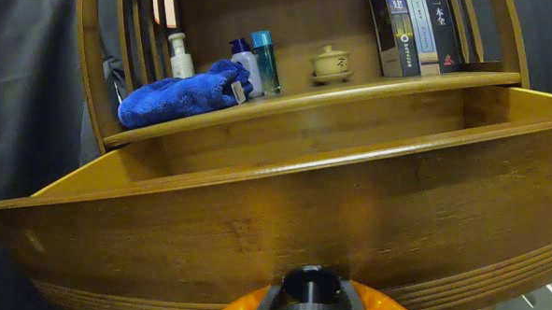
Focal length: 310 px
In camera coordinates, the small ceramic cup at pixel 331,64 has a depth of 0.583 m.
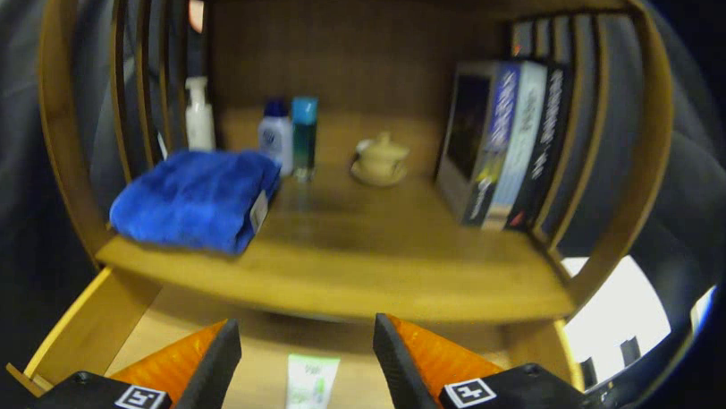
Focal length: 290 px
In camera coordinates, the surface at 529,214 has a depth of 0.377 m.
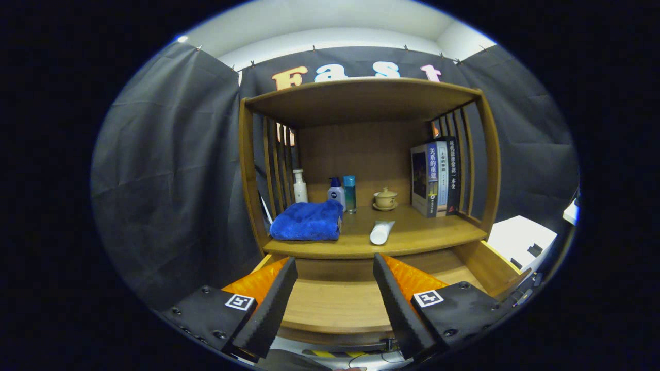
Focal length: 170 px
In camera coordinates, the pulled-out drawer at pixel 335,304 has a depth of 0.293 m.
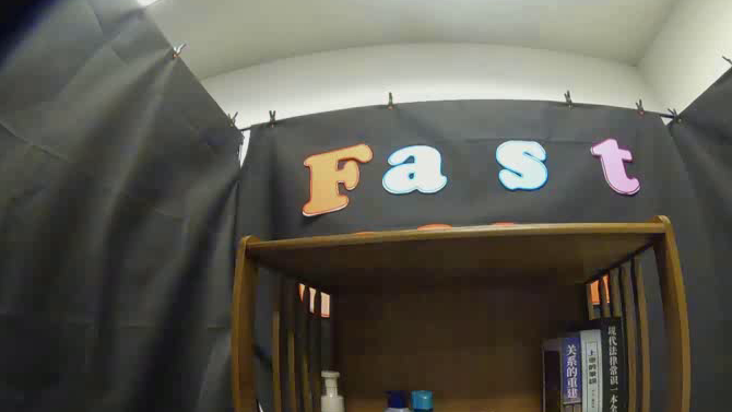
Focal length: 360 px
In camera coordinates, the surface at 663,208 has a depth of 1.301 m.
